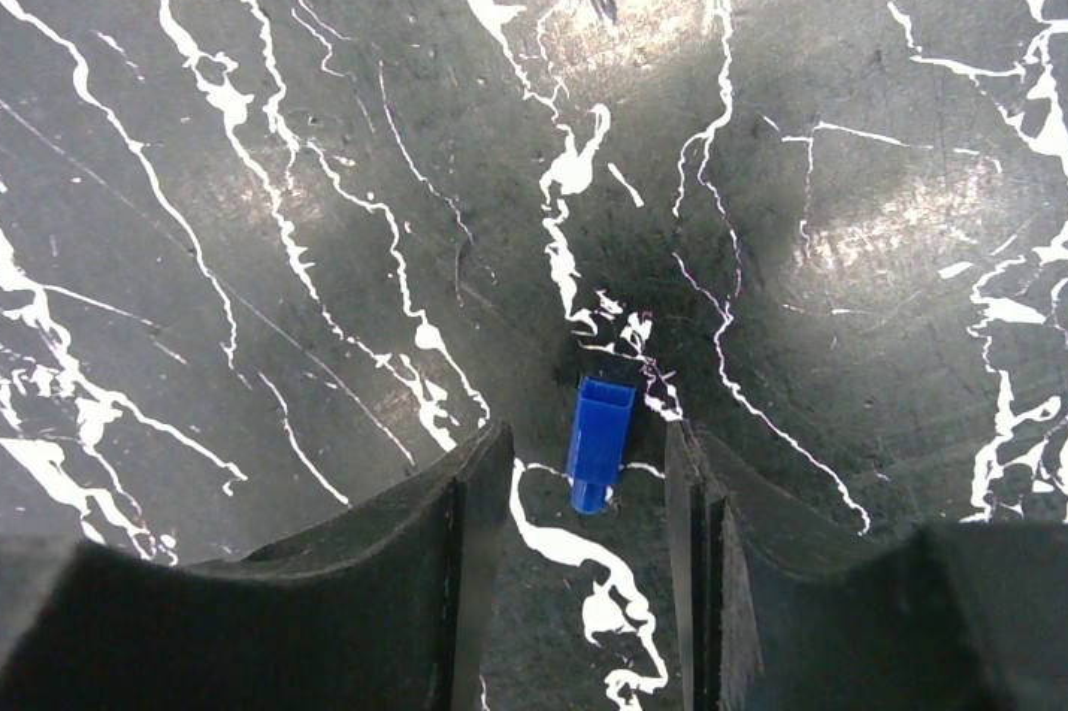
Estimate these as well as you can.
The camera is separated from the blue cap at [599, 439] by 15.7 centimeters.
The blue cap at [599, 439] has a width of 1.4 centimeters.
